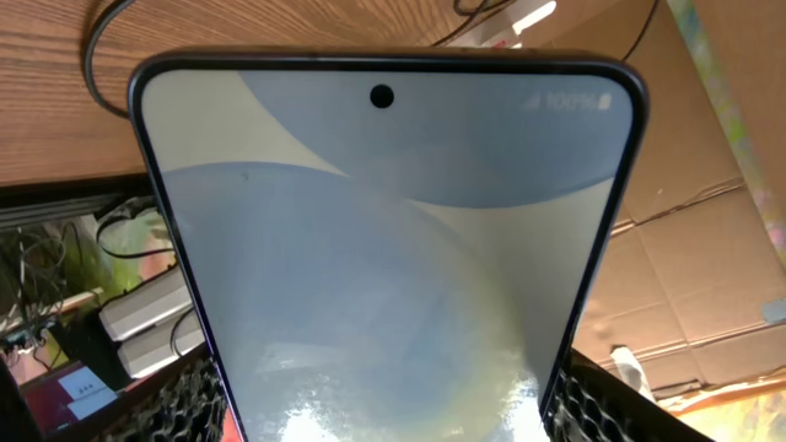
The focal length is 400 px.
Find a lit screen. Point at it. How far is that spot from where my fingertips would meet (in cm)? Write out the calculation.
Where the fingertips would meet: at (390, 363), depth: about 9.5 cm
Lit screen: at (387, 270), depth: about 7.1 cm
Ahead = object depth - fingertip depth = 7.1 - 9.5 = -2.4 cm
Right of the fingertips: about 0.0 cm
Down from the fingertips: about -2.5 cm
Total distance = sqrt(ahead^2 + right^2 + down^2) = sqrt((-2.4)^2 + 0.0^2 + (-2.5)^2) = 3.5 cm
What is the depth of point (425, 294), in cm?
7.3
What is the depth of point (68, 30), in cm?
20.5
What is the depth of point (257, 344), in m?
0.081
